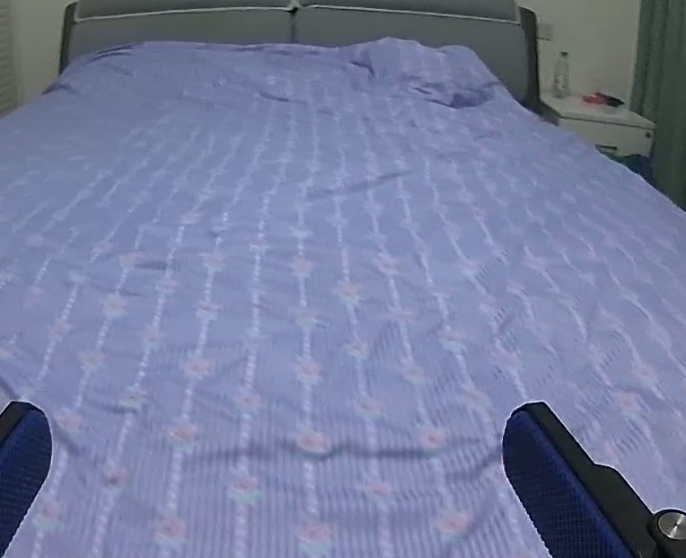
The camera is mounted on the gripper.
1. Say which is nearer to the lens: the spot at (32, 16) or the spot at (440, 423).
Should be the spot at (440, 423).
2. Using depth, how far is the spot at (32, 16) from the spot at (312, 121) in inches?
About 76.5 inches.
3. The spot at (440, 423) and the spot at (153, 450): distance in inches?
approx 8.6 inches
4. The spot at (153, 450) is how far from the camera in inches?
I'd say 14.6 inches.
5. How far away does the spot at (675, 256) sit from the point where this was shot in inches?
I'd estimate 26.4 inches.
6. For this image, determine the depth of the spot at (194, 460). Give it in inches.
Its depth is about 14.6 inches.
